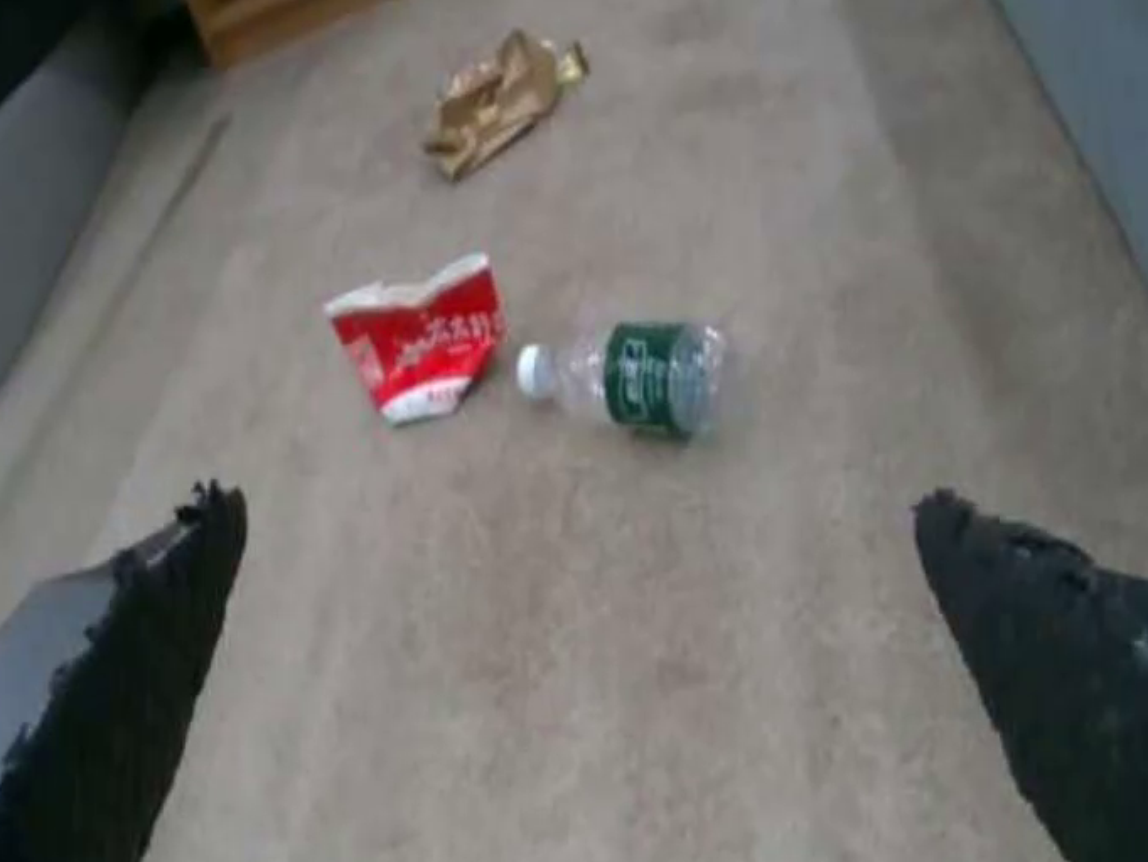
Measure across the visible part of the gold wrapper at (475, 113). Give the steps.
Actual size ≈ 19.0 cm
Edges: (425, 151), (560, 52)
Apparent size = sqrt((560 - 425)^2 + (151 - 52)^2) = 167 px
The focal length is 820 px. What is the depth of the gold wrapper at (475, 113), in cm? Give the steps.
Depth = focal length * actual size / apparent size = 820 * 19.0 / 167 = 93.3 cm
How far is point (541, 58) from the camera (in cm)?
97.4
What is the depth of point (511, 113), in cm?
96.6
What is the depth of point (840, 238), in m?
0.669
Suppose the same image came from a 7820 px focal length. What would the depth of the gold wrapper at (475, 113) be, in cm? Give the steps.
Depth = focal length * actual size / apparent size = 7820 * 19.0 / 167 = 889.7 cm
